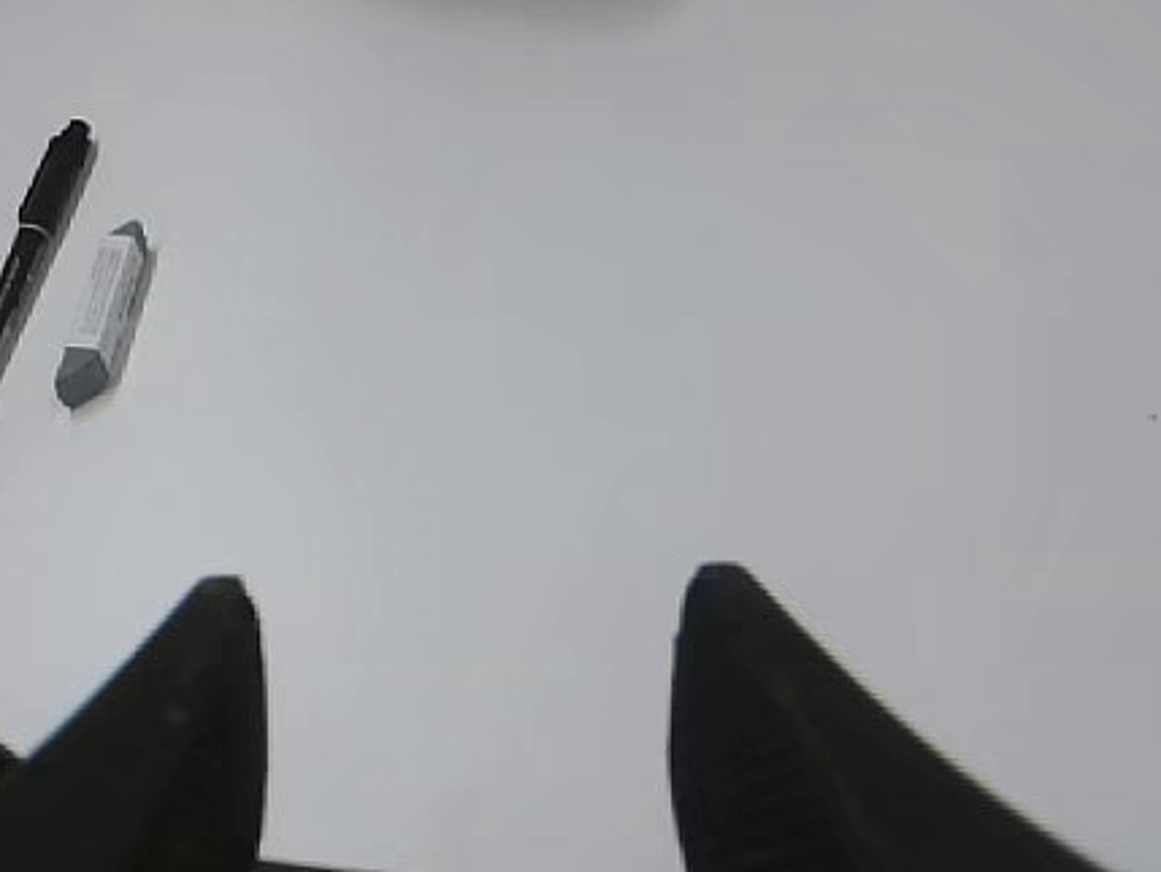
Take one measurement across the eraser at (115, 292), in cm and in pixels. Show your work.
Actual size ≈ 6.4 cm
Edge pixels: (77, 407), (139, 222)
Apparent size = √((139 - 77)² + (407 - 222)²) = 195 px
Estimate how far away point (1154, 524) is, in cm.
37.4
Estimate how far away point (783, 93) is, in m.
0.47
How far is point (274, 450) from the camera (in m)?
0.39
